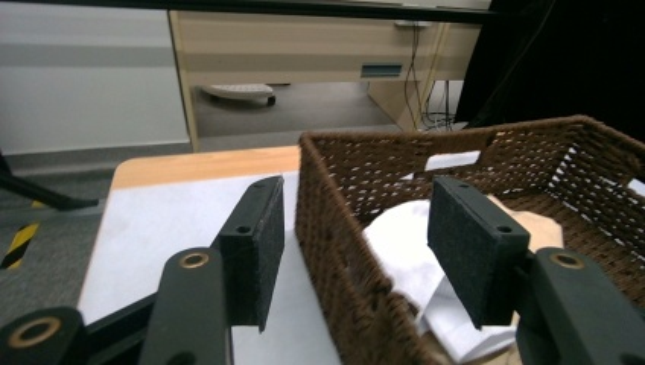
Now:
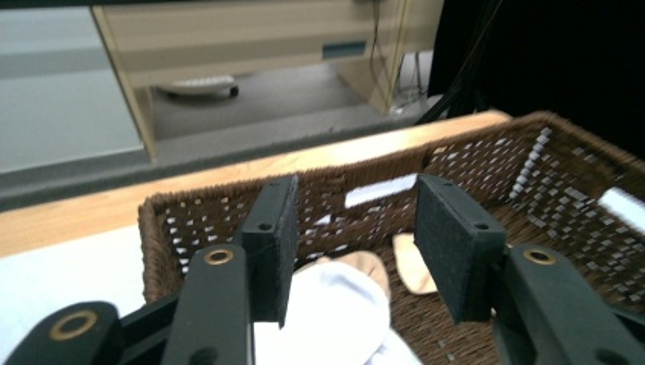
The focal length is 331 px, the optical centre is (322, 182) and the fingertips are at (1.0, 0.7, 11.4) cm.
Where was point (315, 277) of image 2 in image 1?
[408, 210]
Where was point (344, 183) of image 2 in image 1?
[430, 147]
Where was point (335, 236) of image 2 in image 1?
[414, 191]
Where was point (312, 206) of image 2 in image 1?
[403, 163]
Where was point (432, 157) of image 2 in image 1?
[494, 138]
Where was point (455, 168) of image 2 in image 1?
[509, 151]
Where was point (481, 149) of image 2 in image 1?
[531, 139]
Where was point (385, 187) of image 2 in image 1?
[456, 158]
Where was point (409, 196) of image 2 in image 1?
[472, 170]
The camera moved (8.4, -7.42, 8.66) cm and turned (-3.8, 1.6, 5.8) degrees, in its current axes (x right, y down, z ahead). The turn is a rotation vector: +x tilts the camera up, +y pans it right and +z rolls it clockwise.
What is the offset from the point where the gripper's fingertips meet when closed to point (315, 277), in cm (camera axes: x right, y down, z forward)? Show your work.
Same point in image 1: (408, 210)
Lens distortion: small
With the camera's turn undone = (408, 210) rotated by (3.8, -1.6, -5.8) degrees = (399, 180)
Disparity in y = 180 − 277 = -97 px
Pixels from centre = 180 − 182 = -2 px
Depth = (focal length × move down − pixels from centre × move ahead) / disparity = (331 × (-7.42) − (-2) × 8.66) / (-97) = (-2456.02 − (-17.32)) / (-97) = -2438.7 / (-97) = 25.1 cm
Right of the camera = (x − centre x) × depth / focal length = (315 − 322) × 25.1 / 331 = -0.5 cm
Down from the camera = (y − centre y) × depth / focal length = (277 − 182) × 25.1 / 331 = 7.2 cm
Offset = (right, down, depth) − fingertips = (-0.5, 7.2, 25.1) − (1.0, 0.7, 11.4) = (-1.5, 6.5, 13.7) cm
If I closed now, would that point be between the fingertips? no
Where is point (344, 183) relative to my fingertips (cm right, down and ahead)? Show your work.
Same point in image 1: (430, 147)
Lens distortion: small
With the camera's turn undone = (430, 147) rotated by (3.8, -1.6, -5.8) degrees = (416, 115)
Disparity in x = 416 − 344 = 72 px
Pixels from centre = 416 − 322 = 94 px
Depth = (focal length × move right − pixels from centre × move ahead) / disparity = (331 × 8.4 − 94 × 8.66) / 72 = (2780.4 − 814.04) / 72 = 1966.36 / 72 = 27.3 cm
Right of the camera = (x − centre x) × depth / focal length = (344 − 322) × 27.3 / 331 = 1.8 cm
Down from the camera = (y − centre y) × depth / focal length = (183 − 182) × 27.3 / 331 = 0.1 cm
Offset = (right, down, depth) − fingertips = (1.8, 0.1, 27.3) − (1.0, 0.7, 11.4) = (0.8, -0.6, 15.9) cm
If I closed now, would that point be between the fingertips? no
